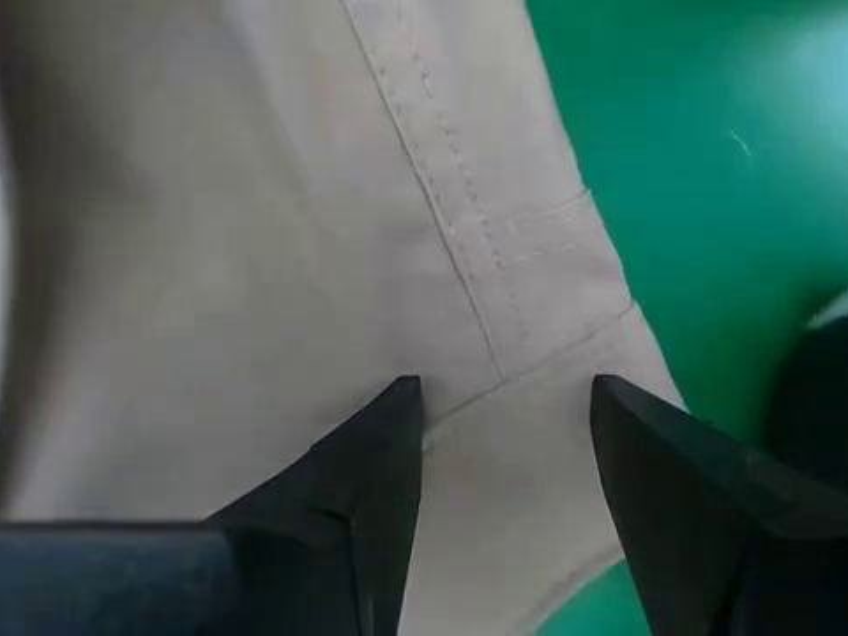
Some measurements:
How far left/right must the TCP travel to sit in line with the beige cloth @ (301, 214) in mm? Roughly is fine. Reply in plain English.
36 mm left, approximately.

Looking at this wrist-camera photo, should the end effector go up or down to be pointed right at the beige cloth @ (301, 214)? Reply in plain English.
It's up.

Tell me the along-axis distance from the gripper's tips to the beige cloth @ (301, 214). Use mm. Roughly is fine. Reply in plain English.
The beige cloth @ (301, 214): 6 mm.

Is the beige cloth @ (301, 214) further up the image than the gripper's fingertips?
Yes.

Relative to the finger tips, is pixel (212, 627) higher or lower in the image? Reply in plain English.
Pixel (212, 627) is lower in the image.

